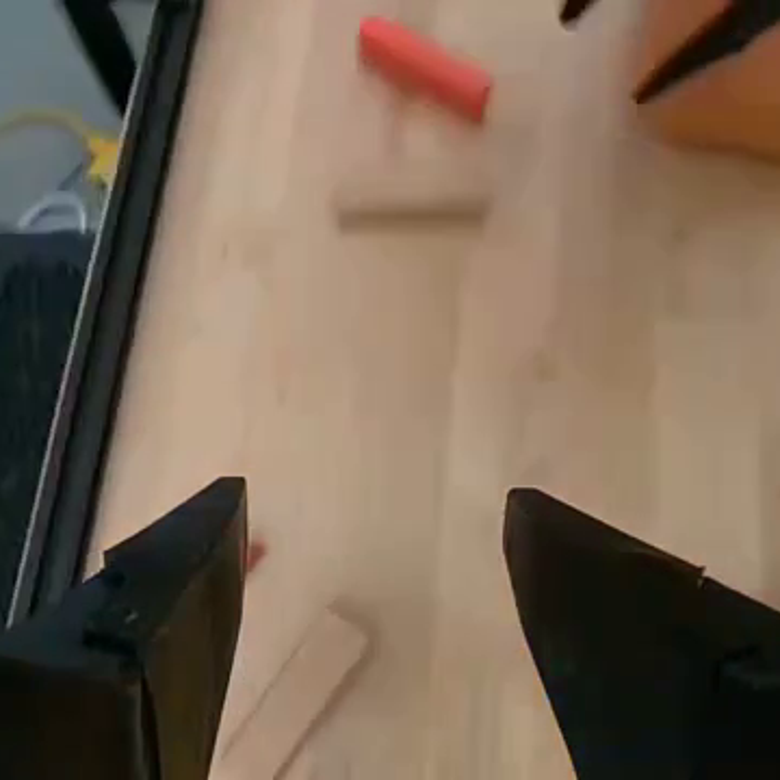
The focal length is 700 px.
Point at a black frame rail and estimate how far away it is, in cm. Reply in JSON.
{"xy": [66, 434], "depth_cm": 32.3}
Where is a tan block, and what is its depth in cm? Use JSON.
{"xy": [295, 681], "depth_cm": 29.1}
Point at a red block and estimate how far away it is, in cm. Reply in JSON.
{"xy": [427, 70], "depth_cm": 36.8}
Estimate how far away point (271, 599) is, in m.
0.32
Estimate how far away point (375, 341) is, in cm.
34.6
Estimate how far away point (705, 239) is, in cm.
35.0
